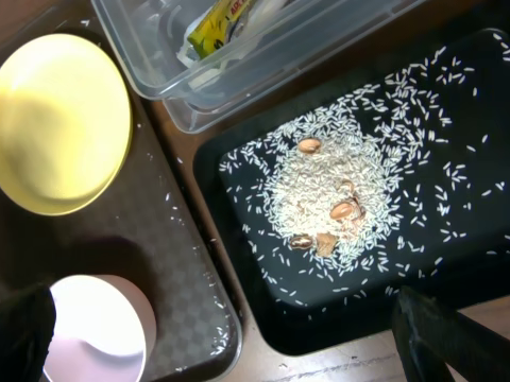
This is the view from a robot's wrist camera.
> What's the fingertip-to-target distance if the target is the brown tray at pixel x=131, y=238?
~27cm
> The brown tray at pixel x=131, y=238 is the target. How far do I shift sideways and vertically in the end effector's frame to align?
left: 9cm, down: 12cm
